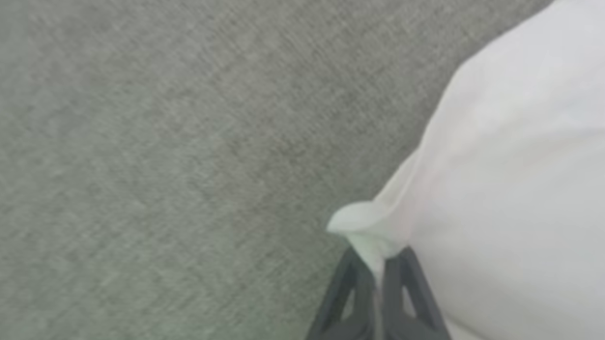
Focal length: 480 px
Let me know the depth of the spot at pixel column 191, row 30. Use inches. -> Close to 5.1 inches.
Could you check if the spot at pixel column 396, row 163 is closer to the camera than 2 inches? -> No
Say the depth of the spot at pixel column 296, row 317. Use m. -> The camera is 0.109 meters from the spot at pixel column 296, row 317.
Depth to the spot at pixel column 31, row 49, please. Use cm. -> 13.6 centimeters.
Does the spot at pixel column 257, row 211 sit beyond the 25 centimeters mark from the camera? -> No
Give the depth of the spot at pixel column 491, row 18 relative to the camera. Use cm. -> I'd say 11.6 centimeters.
